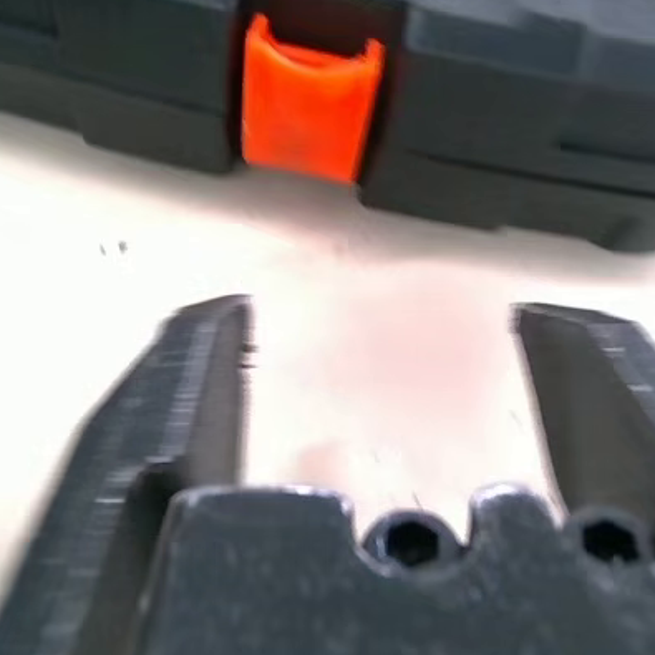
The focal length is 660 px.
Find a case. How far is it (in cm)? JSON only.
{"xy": [513, 5], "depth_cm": 13.6}
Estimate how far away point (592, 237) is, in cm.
17.4
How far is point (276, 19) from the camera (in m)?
0.139
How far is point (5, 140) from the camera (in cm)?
17.6
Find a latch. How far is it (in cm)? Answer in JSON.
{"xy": [307, 95], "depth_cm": 13.7}
